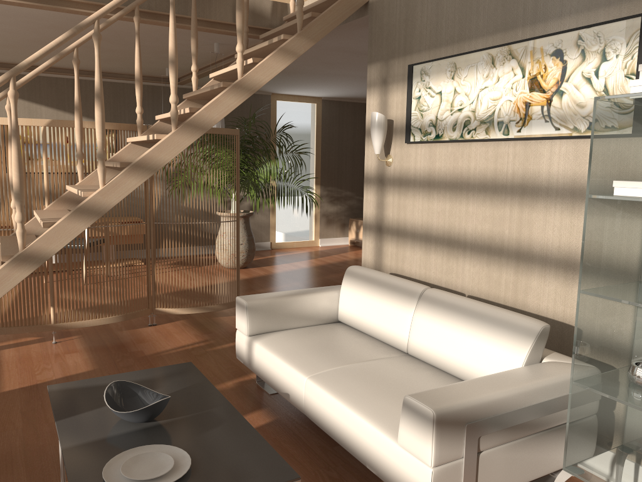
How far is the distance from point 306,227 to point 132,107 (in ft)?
10.5

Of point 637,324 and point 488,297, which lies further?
point 488,297

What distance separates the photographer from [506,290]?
2.95m

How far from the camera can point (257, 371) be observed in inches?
121

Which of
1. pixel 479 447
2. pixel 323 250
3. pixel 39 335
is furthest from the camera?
pixel 323 250

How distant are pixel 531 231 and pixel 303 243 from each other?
6.42 meters

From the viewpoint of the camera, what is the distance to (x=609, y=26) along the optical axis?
2.37 metres

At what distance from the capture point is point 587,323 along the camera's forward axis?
192 centimetres

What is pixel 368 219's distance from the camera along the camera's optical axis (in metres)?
4.01

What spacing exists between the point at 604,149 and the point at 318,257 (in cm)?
638

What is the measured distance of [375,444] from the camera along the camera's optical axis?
212 cm

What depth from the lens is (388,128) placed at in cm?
375

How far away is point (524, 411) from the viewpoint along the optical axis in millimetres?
2038

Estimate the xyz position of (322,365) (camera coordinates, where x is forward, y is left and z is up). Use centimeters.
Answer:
(271, -1, -61)

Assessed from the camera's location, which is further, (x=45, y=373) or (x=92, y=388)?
(x=45, y=373)

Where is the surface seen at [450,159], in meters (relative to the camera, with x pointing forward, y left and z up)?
(3.26, -0.76, 0.48)

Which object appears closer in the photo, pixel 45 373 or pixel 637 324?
pixel 637 324

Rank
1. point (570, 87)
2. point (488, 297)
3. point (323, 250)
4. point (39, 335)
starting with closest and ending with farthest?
point (570, 87)
point (488, 297)
point (39, 335)
point (323, 250)

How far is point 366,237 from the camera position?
4.05 metres

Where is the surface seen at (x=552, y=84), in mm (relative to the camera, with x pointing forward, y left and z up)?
(2626, -1091, 739)

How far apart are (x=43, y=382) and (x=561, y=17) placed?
11.5 feet

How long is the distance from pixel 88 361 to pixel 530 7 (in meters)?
3.44

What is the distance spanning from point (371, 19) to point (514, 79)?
4.63 feet
